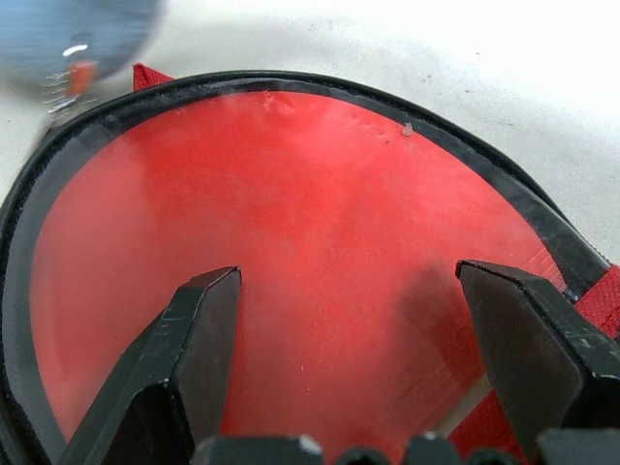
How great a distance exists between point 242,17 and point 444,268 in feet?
0.579

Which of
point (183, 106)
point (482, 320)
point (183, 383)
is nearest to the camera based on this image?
point (183, 383)

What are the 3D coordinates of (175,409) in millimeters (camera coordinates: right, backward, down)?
(-21, -60, 28)

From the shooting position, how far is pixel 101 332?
0.304 feet

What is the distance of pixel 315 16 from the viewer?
0.707 feet

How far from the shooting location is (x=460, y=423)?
0.088m

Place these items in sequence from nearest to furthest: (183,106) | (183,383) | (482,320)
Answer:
1. (183,383)
2. (482,320)
3. (183,106)

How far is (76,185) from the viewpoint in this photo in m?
0.117

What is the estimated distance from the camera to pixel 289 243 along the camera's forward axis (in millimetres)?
117

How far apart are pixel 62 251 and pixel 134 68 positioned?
90mm

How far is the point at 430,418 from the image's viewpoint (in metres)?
0.094

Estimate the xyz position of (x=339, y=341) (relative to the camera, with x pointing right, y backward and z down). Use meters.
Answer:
(0.008, -0.101, 0.029)

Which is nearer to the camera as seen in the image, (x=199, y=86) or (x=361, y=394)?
(x=361, y=394)

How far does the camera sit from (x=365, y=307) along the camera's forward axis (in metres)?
0.106

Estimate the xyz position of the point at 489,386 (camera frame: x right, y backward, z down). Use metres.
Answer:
(0.047, -0.099, 0.040)

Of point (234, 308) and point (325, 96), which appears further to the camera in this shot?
point (325, 96)

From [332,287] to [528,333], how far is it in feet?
0.169

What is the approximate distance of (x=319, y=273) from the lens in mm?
112

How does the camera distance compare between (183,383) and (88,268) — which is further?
(88,268)

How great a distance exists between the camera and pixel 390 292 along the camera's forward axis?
0.360 ft

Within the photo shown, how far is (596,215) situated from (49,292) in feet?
0.630

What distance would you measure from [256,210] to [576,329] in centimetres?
8.9
